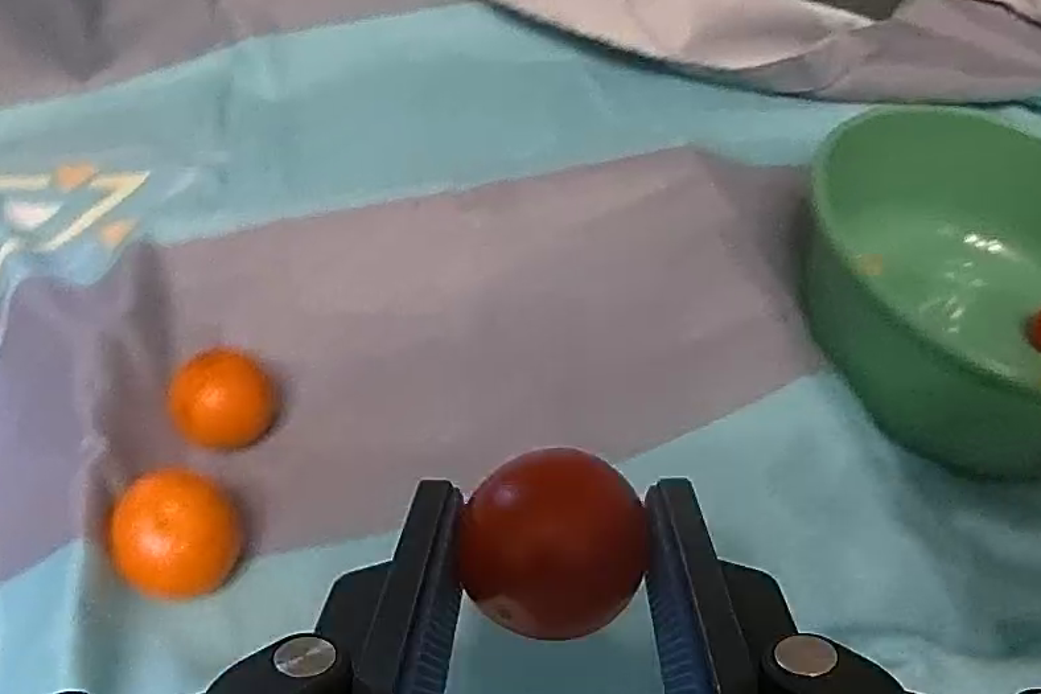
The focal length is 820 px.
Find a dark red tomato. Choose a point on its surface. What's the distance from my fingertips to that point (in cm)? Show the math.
Where the fingertips would meet: pixel (561, 506), depth ≈ 13.1 cm
Dark red tomato: pixel (554, 541), depth ≈ 10.5 cm
Forward = object depth − fingertip depth = 10.5 − 13.1 = -2.6 cm
Right of the fingertips ≈ -0.1 cm
Down from the fingertips ≈ -0.2 cm
Distance = √(forward² + right² + down²) = √((-2.6)² + (-0.1)² + (-0.2)²) = 2.6 cm
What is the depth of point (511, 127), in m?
0.49
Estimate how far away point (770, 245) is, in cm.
37.7
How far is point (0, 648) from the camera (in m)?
0.22
